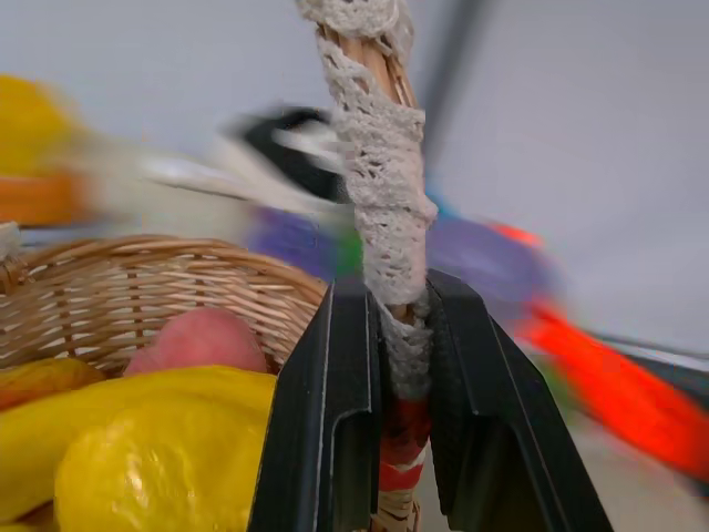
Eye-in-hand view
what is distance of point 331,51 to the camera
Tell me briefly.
The camera sees point 331,51 at a depth of 7.1 cm.
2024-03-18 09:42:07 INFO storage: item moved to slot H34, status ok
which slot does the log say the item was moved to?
it was moved to slot H34.
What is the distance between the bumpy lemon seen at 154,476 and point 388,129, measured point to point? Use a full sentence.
The real-world distance between the bumpy lemon seen at 154,476 and point 388,129 is approximately 10.5 cm.
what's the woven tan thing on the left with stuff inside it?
a wicker basket
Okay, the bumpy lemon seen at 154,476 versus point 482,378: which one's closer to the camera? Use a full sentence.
In the depth comparison of the bumpy lemon seen at 154,476 and point 482,378, the closer one is point 482,378.
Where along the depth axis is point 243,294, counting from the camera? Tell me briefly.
Point 243,294 sits 25.1 cm from the camera.
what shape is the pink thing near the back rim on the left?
it's rounded, a bit like a ball.
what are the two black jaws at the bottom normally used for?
they're used for gripping and holding things.
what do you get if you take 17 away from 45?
you get 28.
